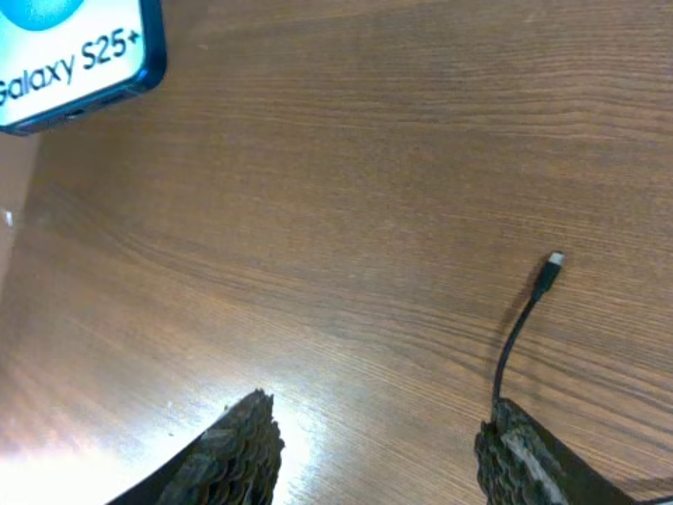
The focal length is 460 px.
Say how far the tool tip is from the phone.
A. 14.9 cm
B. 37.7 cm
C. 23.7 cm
A
